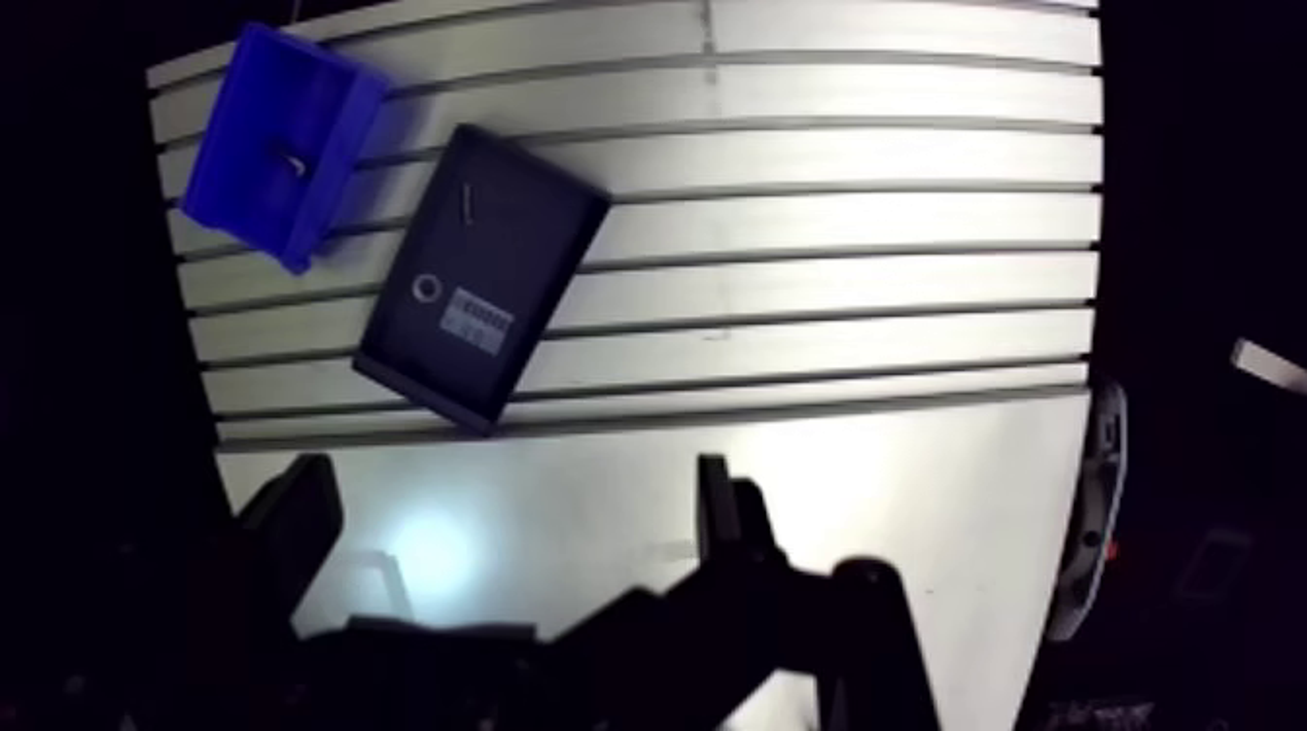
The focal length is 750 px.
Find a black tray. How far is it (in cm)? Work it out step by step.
Pixel: (510, 214)
Edge pixels: (410, 400), (536, 160)
Size in the image = sqrt((536 - 410)^2 + (400 - 160)^2) = 271 px
Actual size ≈ 20.6 cm
Distance from the camera = focal length * actual size / size in the image = 750 * 20.6 / 271 = 57.0 cm
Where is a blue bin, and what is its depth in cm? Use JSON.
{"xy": [296, 105], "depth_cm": 50.7}
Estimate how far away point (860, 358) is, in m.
0.581
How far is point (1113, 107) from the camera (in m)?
1.330
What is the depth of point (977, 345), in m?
0.576
